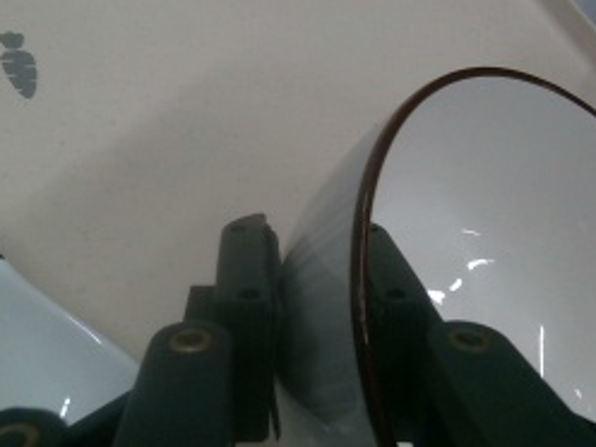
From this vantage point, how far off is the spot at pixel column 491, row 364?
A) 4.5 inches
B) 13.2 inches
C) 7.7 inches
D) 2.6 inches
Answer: D
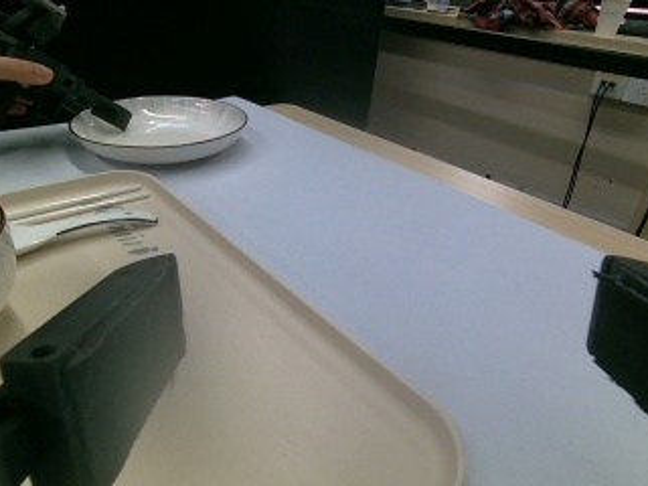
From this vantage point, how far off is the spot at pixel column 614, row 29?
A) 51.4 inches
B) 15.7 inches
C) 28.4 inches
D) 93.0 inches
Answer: A
